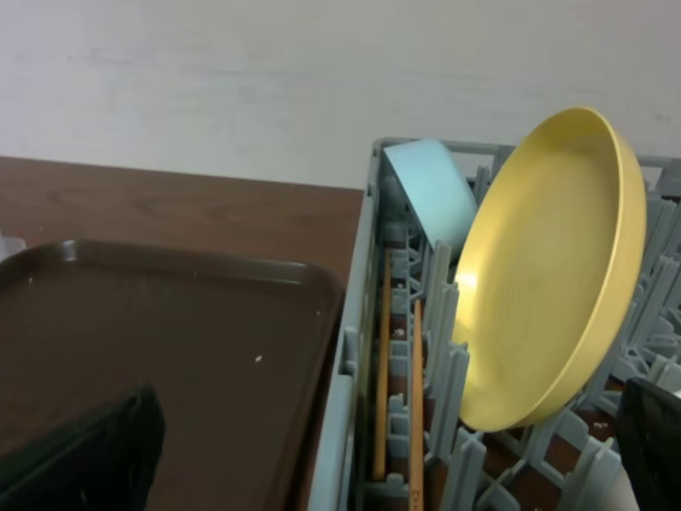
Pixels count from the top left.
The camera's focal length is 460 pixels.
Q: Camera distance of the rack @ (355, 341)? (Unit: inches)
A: approx. 8.8 in
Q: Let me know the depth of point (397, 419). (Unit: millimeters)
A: approx. 276 mm
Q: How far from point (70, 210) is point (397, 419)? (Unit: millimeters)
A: approx. 454 mm
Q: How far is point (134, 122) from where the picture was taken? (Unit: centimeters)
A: approx. 62.0 cm
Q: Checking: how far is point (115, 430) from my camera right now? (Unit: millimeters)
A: approx. 78 mm
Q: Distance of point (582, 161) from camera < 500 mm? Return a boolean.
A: true
